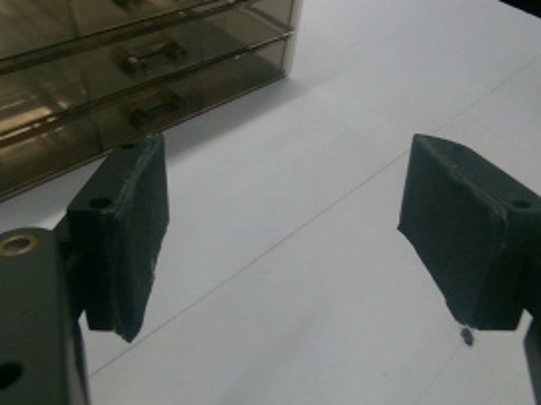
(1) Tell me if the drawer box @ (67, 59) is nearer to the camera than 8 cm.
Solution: no
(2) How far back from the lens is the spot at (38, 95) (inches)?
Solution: I'd say 7.5 in.
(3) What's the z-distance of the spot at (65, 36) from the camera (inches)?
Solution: I'd estimate 7.2 in.
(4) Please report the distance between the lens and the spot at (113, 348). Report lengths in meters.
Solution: Roughly 0.169 m.
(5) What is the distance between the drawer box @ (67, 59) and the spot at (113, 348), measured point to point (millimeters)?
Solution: Looks like 129 mm.
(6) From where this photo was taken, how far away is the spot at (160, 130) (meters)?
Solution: Approximately 0.258 m.
